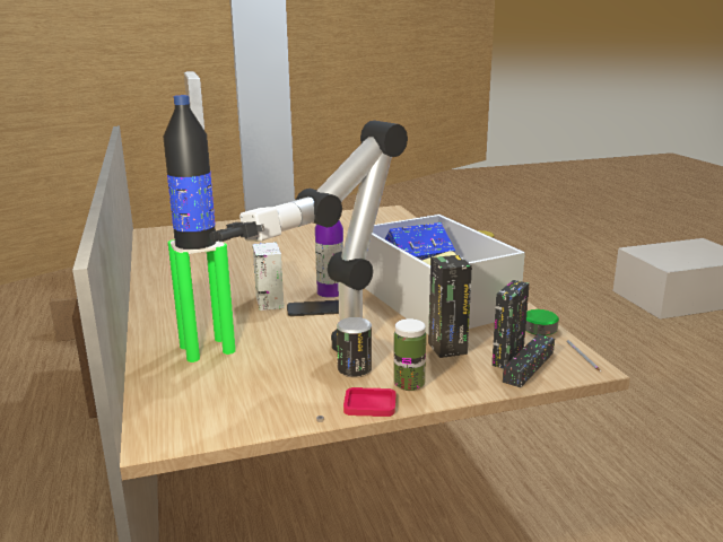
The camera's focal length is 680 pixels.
[request] Depth to the surface at (395, 140), please. (Unit: m)
[reply] Around 1.45 meters.
[request] Depth check: which is nearer the camera, the box at pixel (510, 322) or the surface at (258, 279)?
[reply] The box at pixel (510, 322).
[request] Compute the depth of the surface at (391, 210) in camera coordinates. (Unit: m)
[reply] Around 2.65 meters.
